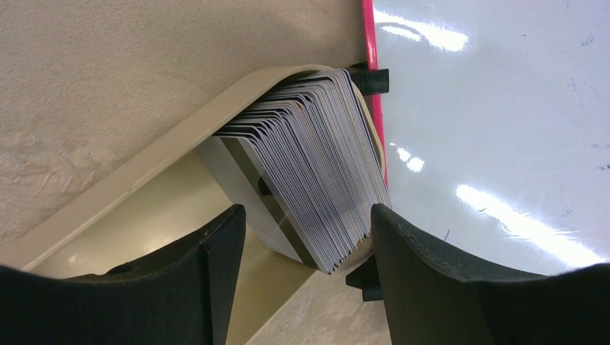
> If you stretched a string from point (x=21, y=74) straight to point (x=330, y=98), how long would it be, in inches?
approx. 5 inches
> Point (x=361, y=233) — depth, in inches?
approx. 6 inches
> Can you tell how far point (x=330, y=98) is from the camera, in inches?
approx. 5 inches
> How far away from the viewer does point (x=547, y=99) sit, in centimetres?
approx. 18 centimetres
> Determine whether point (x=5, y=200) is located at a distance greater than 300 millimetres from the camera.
no
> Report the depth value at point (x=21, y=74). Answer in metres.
approx. 0.12 metres
